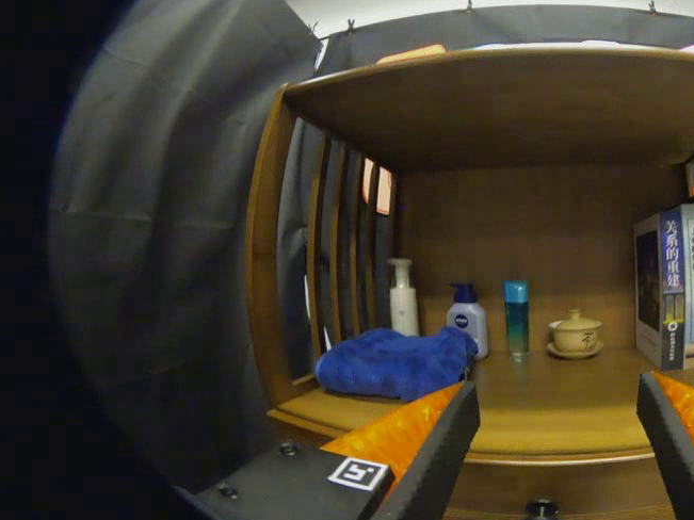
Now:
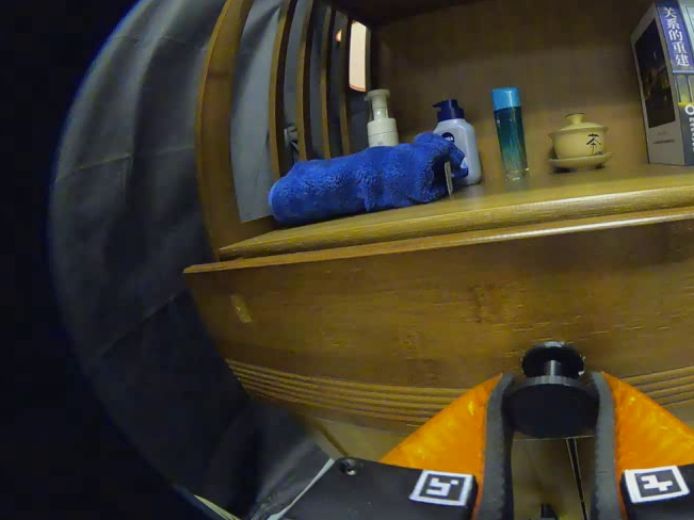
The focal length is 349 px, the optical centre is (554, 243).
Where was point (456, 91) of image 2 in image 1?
[471, 257]
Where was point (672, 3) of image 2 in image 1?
[675, 214]
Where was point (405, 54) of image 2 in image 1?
[426, 210]
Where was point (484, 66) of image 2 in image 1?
[497, 235]
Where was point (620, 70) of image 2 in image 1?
[621, 257]
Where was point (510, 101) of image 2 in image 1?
[519, 297]
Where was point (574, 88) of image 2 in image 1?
[577, 274]
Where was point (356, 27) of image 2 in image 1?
[382, 174]
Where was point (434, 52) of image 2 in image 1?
[454, 218]
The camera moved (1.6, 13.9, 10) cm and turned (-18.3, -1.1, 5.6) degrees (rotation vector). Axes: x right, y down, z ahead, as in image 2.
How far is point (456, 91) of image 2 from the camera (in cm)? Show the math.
Match in image 1: (471, 257)
Lens distortion: too large to triangulate
Depth ≈ 50.0 cm
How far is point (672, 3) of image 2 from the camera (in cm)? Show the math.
Match in image 1: (675, 214)
Lens distortion: too large to triangulate
Depth ≈ 30.7 cm
